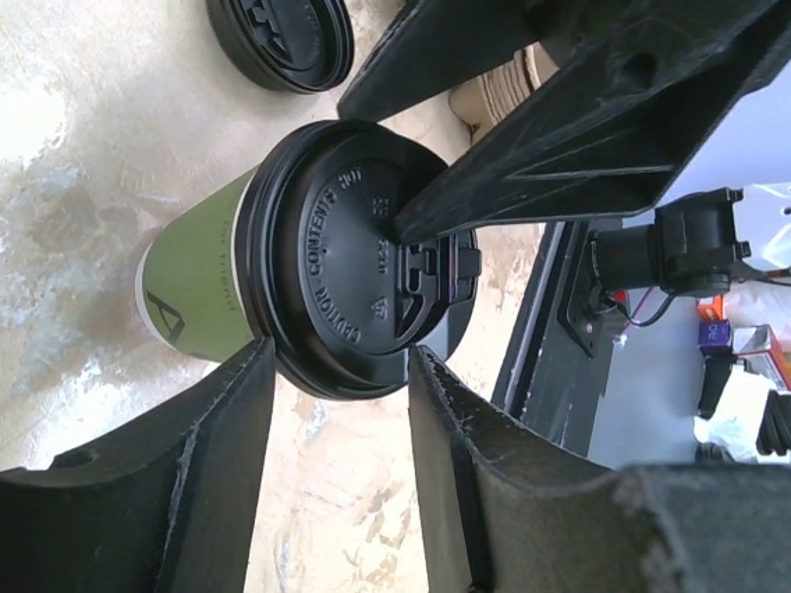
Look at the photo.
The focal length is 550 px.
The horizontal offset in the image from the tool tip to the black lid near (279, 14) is 40 millimeters to the left.
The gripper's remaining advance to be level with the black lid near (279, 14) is 220 millimeters.
